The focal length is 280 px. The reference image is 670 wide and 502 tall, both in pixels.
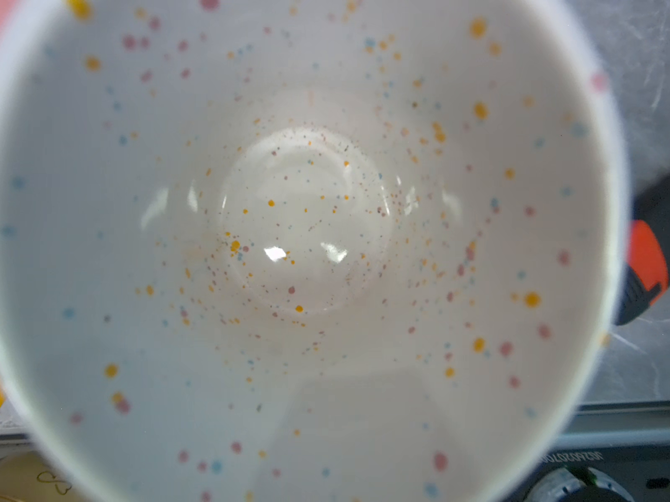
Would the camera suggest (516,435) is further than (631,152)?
No

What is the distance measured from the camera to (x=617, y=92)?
0.178 metres

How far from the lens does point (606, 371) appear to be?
18.9cm

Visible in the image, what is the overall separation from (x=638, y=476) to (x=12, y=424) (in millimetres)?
378

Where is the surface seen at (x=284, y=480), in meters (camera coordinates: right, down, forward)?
(-0.011, 0.047, 0.062)

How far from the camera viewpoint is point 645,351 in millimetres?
191

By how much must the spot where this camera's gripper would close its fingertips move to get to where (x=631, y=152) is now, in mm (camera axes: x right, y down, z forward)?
(187, -105, 86)

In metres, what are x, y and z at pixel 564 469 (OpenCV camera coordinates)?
(0.132, 0.118, 0.175)

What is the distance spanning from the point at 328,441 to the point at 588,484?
182 mm

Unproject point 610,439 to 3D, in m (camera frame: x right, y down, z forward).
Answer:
(0.172, 0.110, 0.190)

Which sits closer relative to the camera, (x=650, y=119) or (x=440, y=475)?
(x=440, y=475)

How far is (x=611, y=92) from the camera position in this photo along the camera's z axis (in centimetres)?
17.7

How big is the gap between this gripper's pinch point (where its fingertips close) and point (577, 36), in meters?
0.237

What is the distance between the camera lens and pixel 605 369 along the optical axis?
189 mm

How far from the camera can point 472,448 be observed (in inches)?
2.53

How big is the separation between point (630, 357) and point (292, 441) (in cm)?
22.9

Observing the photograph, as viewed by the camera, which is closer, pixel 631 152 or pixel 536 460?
pixel 536 460

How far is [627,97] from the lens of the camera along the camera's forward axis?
179mm

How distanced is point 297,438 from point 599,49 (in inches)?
9.89

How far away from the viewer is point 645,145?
0.598 ft

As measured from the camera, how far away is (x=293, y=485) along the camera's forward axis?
0.201ft

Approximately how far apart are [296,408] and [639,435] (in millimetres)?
239

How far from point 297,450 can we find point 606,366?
21.5 centimetres

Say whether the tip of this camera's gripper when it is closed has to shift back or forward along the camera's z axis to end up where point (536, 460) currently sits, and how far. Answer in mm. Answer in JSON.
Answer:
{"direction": "back", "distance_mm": 37}
